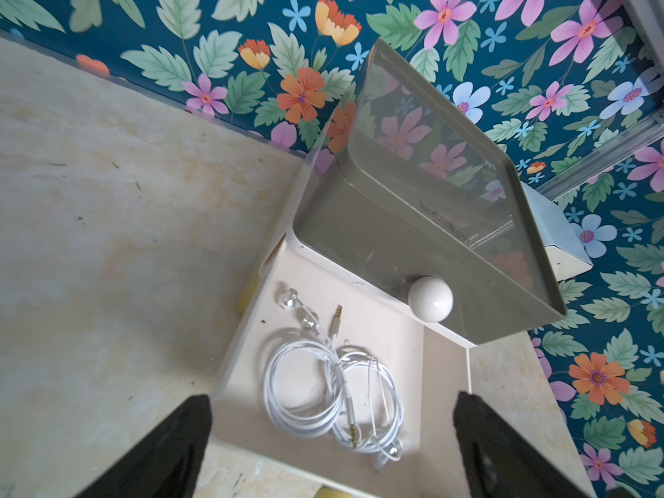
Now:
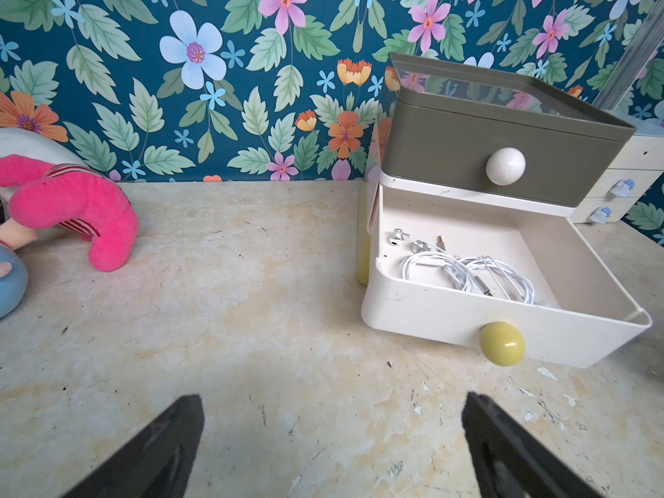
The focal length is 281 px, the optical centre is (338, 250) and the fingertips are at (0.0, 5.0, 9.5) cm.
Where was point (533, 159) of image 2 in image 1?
[461, 303]
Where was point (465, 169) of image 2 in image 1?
[386, 276]
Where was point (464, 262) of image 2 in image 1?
[347, 361]
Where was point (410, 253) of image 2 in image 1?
[295, 325]
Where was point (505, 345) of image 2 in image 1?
out of view
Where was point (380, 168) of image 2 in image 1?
[292, 224]
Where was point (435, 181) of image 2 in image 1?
[349, 268]
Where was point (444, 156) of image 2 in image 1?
[369, 251]
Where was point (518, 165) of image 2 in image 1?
[443, 309]
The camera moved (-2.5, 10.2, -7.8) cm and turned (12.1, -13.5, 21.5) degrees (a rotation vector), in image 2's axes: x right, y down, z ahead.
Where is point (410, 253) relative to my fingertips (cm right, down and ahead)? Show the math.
Same point in image 1: (295, 325)
Lens distortion: small
With the camera's turn undone = (295, 325) rotated by (-12.1, 13.5, -21.5) degrees = (405, 392)
Disparity in y = 392 - 253 = 139 px
Pixels from centre = 392 - 250 = 142 px
Depth = (focal length * move down - pixels from centre * move ahead) / disparity = (281 * 10.2 - 142 * (-7.8)) / 139 = (2866.2 - (-1107.6)) / 139 = 3973.8 / 139 = 28.6 cm
Right of the camera = (x - centre x) * depth / focal length = (410 - 338) * 28.6 / 281 = 7.3 cm
Down from the camera = (y - centre y) * depth / focal length = (253 - 250) * 28.6 / 281 = 0.3 cm
Offset = (right, down, depth) - fingertips = (7.3, 0.3, 28.6) - (0.0, 5.0, 9.5) = (7.3, -4.7, 19.1) cm
Between the fingers? no
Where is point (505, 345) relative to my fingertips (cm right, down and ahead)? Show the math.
Same point in image 1: out of view, so can't triangulate
Depth by eye ~ 19.2 cm
Right of the camera ~ 11.5 cm
Down from the camera ~ 6.1 cm
Offset = (right, down, depth) - fingertips = (11.5, 6.1, 19.2) - (0.0, 5.0, 9.5) = (11.5, 1.1, 9.7) cm
Between the fingers? no
